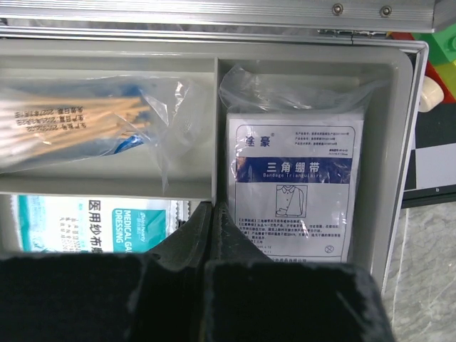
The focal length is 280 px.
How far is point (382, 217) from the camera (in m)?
0.144
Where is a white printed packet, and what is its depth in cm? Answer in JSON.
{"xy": [293, 163], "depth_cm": 14.2}
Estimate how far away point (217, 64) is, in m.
0.135
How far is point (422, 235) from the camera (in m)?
0.269
